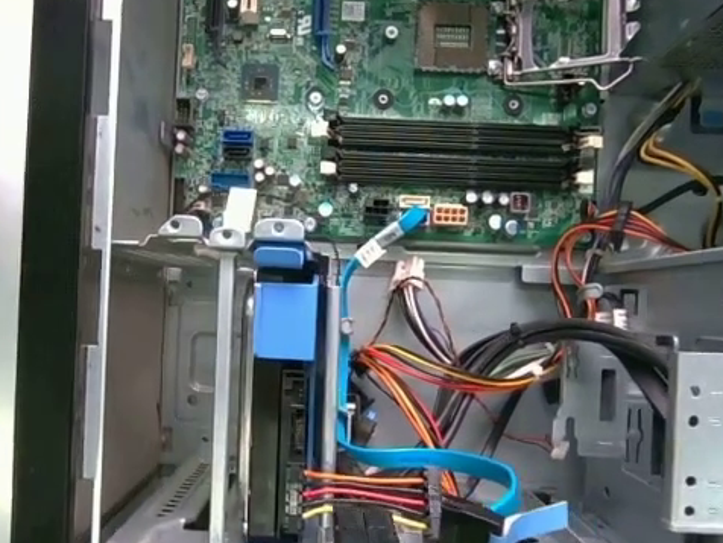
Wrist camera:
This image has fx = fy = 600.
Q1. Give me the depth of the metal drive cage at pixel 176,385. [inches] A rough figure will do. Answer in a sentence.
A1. The distance from the camera to the metal drive cage at pixel 176,385 is 14 inches.

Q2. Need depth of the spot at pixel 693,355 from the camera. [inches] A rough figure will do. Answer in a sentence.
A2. The distance between the camera and the spot at pixel 693,355 comes out to 8 inches.

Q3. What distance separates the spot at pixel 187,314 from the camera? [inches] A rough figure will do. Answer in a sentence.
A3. In this image, the depth of the spot at pixel 187,314 is roughly 14 inches.

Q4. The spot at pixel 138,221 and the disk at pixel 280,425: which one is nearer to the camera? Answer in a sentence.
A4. Of the two, the spot at pixel 138,221 and the disk at pixel 280,425, the one nearest the camera is the disk at pixel 280,425.

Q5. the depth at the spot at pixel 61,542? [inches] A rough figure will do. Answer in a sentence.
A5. The z-distance from the camera to the spot at pixel 61,542 is 7 inches.

